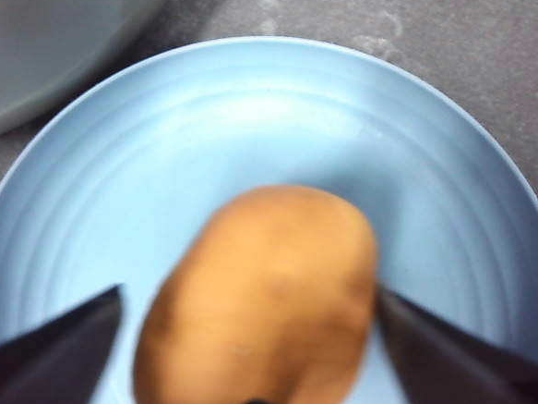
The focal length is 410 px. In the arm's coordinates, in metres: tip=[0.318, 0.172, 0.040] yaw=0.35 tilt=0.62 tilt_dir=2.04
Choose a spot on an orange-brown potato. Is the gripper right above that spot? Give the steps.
Orange-brown potato: at (261, 299)
Where the gripper would land: (249, 294)
Gap right in the picture ~ 0.005 m
Gap up in the picture ~ -0.003 m
Picture right, in the arm's axes = (cos(yaw), sin(yaw)) = (cos(0.35), sin(0.35)) = (0.939, 0.343)
Picture up, in the arm's axes = (-sin(yaw), cos(yaw)) = (-0.343, 0.939)
Move = gap right * picture right + gap up * picture up = 0.005 * (0.939, 0.343) + (-0.003) * (-0.343, 0.939) = (0.006, -0.001) m
Goal = tip + move = (0.318, 0.172) + (0.006, -0.001) = (0.324, 0.171) m
Distance to move = sqrt(0.006**2 + (-0.001)**2) = 0.006 m
Lined up (within 0.02 m)? 0.006 < 0.02, so yes
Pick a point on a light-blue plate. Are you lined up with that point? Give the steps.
Light-blue plate: at (223, 113)
Where the gripper would land: (249, 294)
Gap right in the picture ~ -0.013 m
Gap up in the picture ~ 0.073 m
Picture right, in the arm's axes = (cos(yaw), sin(yaw)) = (cos(0.35), sin(0.35)) = (0.939, 0.343)
Picture up, in the arm's axes = (-sin(yaw), cos(yaw)) = (-0.343, 0.939)
Move = gap right * picture right + gap up * picture up = -0.013 * (0.939, 0.343) + 0.073 * (-0.343, 0.939) = (-0.037, 0.064) m
Goal = tip + move = (0.318, 0.172) + (-0.037, 0.064) = (0.281, 0.236) m
Distance to move = sqrt((-0.037)**2 + 0.064**2) = 0.074 m
Lined up (within 0.02 m)? 0.074 >= 0.02, so no
